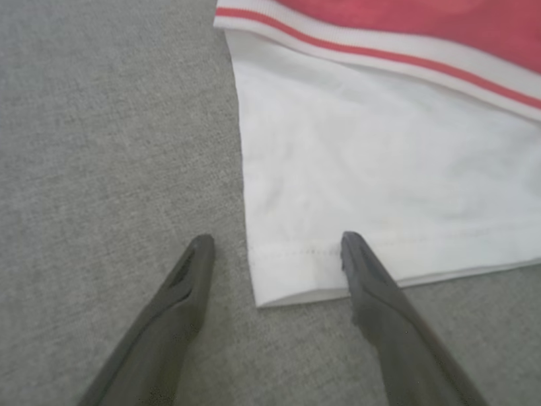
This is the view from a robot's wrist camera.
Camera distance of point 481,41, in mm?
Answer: approx. 125 millimetres
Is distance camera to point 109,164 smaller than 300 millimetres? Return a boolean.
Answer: true
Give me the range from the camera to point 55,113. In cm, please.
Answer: approx. 11.8 centimetres
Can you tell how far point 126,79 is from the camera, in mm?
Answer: approx. 132 millimetres
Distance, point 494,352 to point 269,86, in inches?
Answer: approx. 5.0 inches
